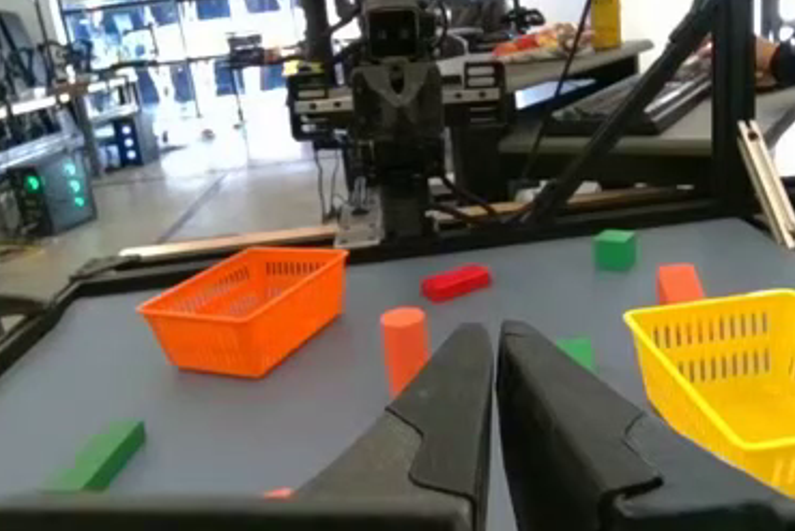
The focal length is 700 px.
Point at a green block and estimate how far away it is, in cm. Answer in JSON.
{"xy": [102, 461], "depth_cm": 42.4}
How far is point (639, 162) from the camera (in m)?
0.855
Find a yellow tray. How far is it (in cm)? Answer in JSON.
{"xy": [774, 383], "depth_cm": 43.4}
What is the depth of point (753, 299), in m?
0.434
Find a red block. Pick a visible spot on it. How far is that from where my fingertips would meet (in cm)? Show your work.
Where the fingertips would meet: pixel (489, 365), depth ≈ 11.0 cm
Red block: pixel (454, 282), depth ≈ 63.8 cm
Ahead = object depth - fingertip depth = 63.8 - 11.0 = 52.8 cm
Right of the fingertips ≈ 1.7 cm
Down from the fingertips ≈ 1.6 cm
Straight-line distance = √(ahead² + right² + down²) = √(52.8² + 1.7² + 1.6²) = 52.9 cm
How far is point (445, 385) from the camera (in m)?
0.082
